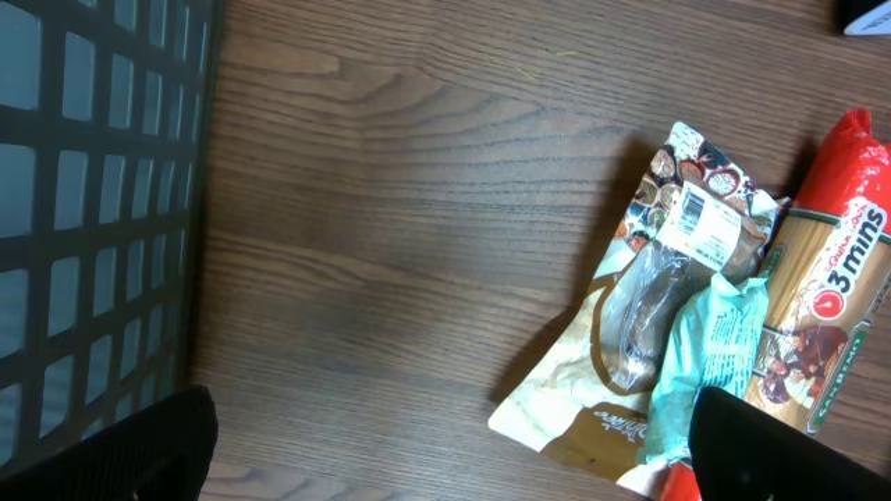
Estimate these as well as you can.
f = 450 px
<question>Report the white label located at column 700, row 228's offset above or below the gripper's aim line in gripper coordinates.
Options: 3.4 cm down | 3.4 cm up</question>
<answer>3.4 cm down</answer>
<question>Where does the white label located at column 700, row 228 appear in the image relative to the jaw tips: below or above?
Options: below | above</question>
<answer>above</answer>
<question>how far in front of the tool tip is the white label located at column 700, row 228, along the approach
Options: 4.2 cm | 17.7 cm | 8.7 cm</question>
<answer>17.7 cm</answer>
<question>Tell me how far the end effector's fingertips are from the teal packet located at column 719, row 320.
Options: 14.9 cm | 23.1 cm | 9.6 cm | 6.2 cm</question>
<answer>23.1 cm</answer>
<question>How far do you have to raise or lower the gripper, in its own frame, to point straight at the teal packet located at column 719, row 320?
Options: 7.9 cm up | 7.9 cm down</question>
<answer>7.9 cm down</answer>
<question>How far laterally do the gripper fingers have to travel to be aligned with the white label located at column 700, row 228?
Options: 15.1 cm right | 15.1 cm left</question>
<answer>15.1 cm right</answer>
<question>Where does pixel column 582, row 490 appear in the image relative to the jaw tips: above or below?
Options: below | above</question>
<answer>below</answer>
